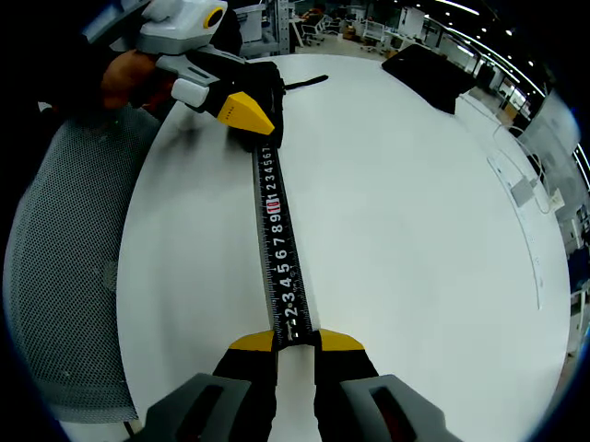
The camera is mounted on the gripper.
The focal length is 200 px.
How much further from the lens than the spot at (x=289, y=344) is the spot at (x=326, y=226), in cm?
roughly 5 cm
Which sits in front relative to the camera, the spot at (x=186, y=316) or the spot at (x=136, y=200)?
the spot at (x=186, y=316)
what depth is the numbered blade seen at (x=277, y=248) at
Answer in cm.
roughly 13 cm
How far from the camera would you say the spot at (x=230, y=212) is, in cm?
roughly 16 cm
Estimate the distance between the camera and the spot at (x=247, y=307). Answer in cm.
roughly 13 cm
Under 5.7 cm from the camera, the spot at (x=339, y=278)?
no
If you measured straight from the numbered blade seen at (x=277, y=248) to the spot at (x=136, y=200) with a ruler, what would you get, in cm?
roughly 19 cm
